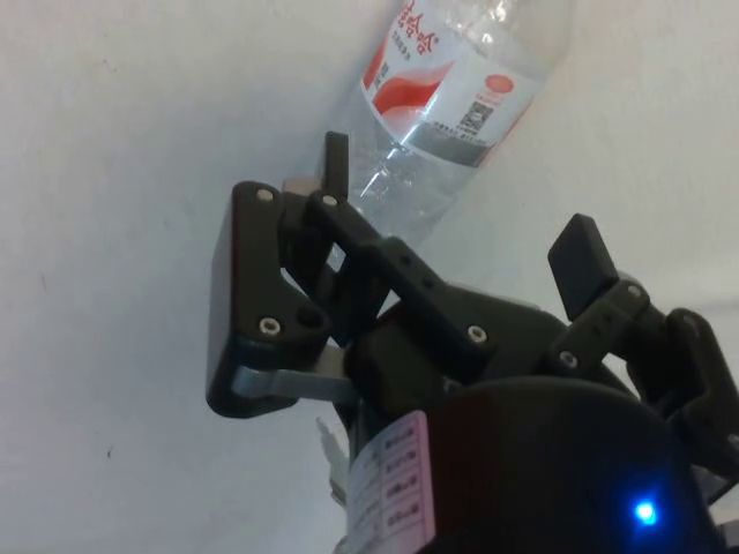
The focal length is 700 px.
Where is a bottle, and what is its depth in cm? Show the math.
Pixel: (457, 69)
Endpoints: (379, 47), (505, 135)
Size in the image = √((505 - 379)² + (135 - 47)²) = 154 px
Physical size ≈ 6.7 cm
Distance from the camera = focal length × physical size / size in the image = 700 × 6.7 / 154 = 30.5 cm
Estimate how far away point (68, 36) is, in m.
0.31
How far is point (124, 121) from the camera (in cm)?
33.9
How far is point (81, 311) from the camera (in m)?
0.42
